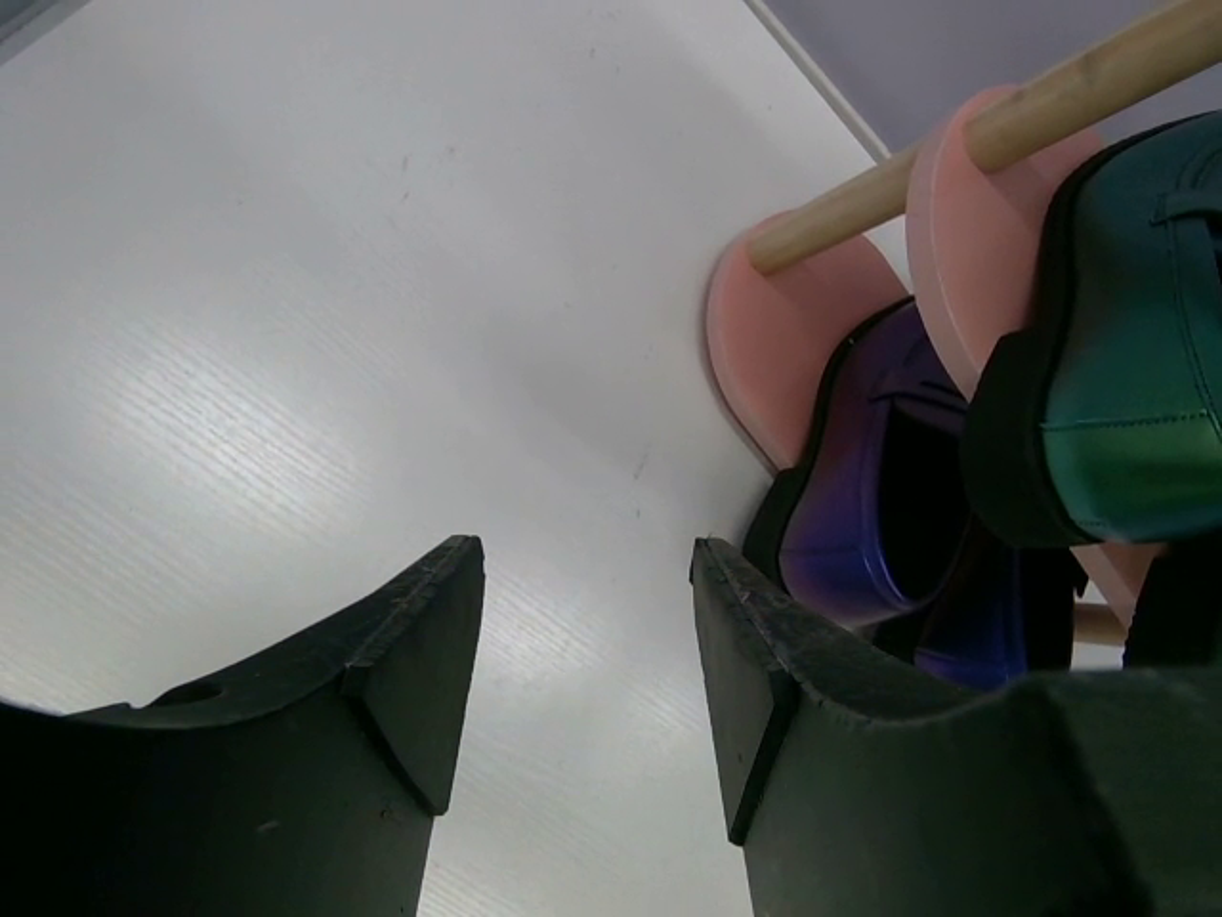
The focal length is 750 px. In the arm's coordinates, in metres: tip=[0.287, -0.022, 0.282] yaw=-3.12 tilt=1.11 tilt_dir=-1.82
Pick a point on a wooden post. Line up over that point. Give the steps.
Wooden post: at (1169, 46)
Spot straight below the gripper: (361, 570)
Offset right in the image ≈ 0.227 m
Offset up in the image ≈ 0.184 m
Image right, in the arm's axes = (cos(yaw), sin(yaw)) = (cos(-3.12), sin(-3.12)) = (-1.000, -0.022)
Image up, in the arm's axes = (-sin(yaw), cos(yaw)) = (0.022, -1.000)
Move = offset right × image right + offset up × image up = 0.227 × (-1.000, -0.022) + 0.184 × (0.022, -1.000) = (-0.223, -0.189) m
Goal = tip + move = (0.287, -0.022) + (-0.223, -0.189) = (0.064, -0.211) m
Distance to move = √((-0.223)² + (-0.189)²) = 0.292 m
Lined up already (within 0.02 m)? 0.292 ≥ 0.02, so no
